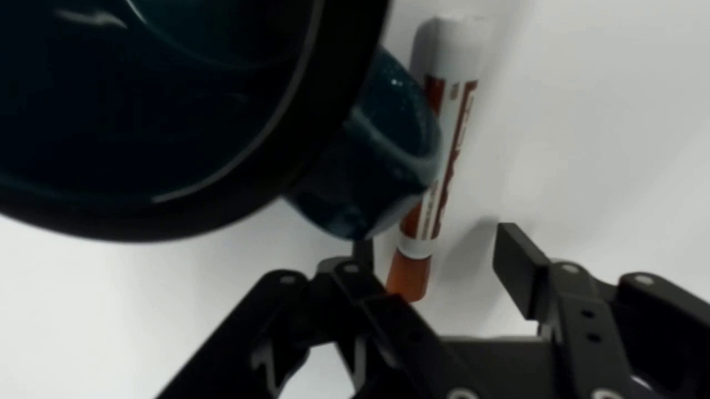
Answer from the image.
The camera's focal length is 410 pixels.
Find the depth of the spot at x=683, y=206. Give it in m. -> About 0.155 m from the camera.
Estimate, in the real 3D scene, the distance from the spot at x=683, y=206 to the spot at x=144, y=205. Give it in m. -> Just about 0.182 m.
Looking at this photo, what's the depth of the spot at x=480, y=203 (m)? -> Roughly 0.164 m.
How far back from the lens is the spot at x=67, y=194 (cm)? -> Close to 7.3 cm.
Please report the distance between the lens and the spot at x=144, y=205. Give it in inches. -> Its depth is about 2.7 in.
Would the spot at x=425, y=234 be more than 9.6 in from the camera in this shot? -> no
